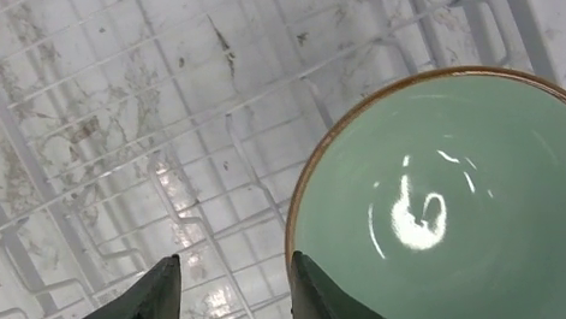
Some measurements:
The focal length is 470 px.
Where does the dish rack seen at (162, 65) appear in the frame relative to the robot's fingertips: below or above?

above

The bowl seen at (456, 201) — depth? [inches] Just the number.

7.4

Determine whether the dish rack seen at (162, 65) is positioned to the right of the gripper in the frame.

no

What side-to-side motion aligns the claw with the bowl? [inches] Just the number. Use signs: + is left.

-3.5

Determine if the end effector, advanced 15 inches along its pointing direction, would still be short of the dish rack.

no

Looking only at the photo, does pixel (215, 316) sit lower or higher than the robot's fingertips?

lower

